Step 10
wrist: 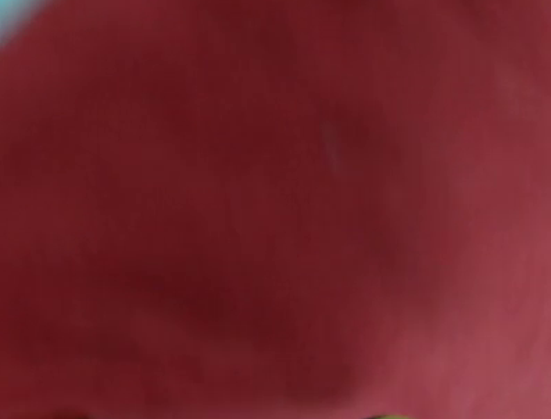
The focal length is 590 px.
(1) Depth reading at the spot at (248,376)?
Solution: ~10.4 cm.
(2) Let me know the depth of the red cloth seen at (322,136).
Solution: ~9.9 cm.
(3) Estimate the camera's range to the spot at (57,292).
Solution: ~8.7 cm.
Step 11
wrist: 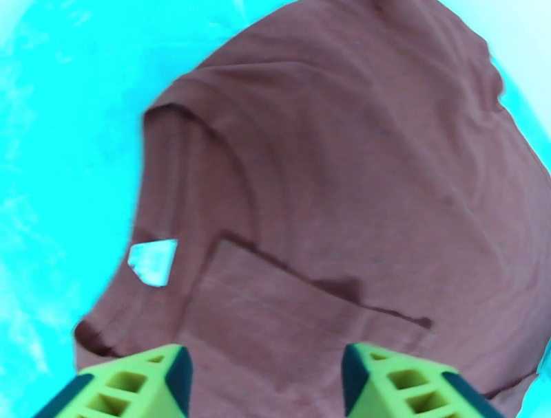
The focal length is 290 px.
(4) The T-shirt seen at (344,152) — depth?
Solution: ~17.5 cm.
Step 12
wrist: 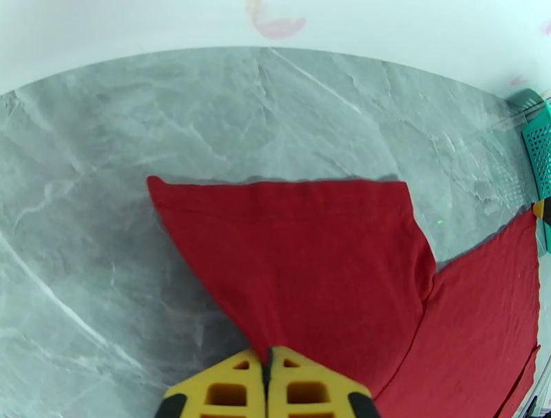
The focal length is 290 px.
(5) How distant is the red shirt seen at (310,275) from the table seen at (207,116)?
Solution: ~11.9 cm.
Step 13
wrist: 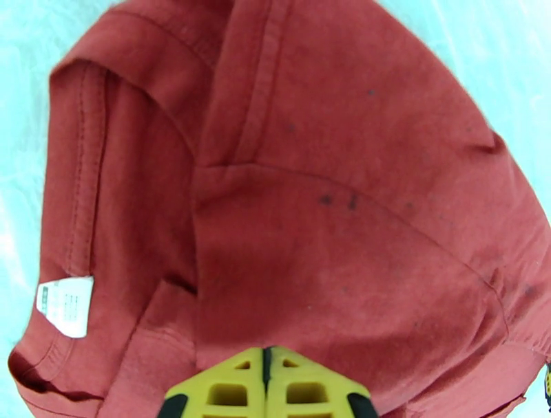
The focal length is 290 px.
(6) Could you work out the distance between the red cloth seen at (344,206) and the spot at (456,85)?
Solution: ~7.5 cm.
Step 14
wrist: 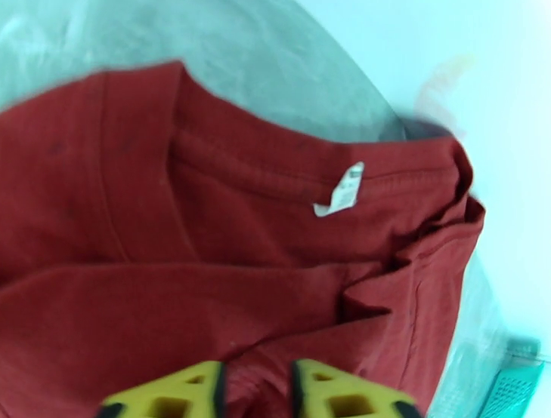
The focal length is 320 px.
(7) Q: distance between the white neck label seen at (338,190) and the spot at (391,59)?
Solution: ~7.0 cm.
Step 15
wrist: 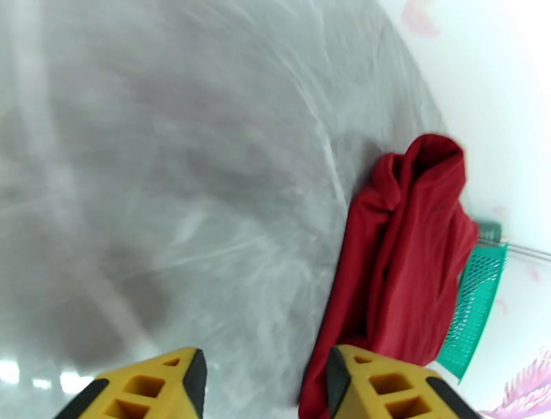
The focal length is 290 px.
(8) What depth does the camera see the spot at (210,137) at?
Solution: ~9.8 cm.
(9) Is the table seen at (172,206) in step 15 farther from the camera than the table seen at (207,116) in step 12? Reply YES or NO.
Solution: NO.
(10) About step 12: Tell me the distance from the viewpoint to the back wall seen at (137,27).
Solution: ~14.0 cm.
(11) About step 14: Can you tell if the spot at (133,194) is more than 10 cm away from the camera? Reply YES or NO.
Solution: NO.
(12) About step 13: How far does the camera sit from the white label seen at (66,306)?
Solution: ~8.2 cm.
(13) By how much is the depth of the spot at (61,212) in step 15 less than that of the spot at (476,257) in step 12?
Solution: 18.0 cm.
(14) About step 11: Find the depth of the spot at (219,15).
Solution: ~15.8 cm.
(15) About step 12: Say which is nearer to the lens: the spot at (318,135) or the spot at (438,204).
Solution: The spot at (318,135).
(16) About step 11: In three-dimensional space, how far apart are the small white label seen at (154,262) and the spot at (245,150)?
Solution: ~8.4 cm.
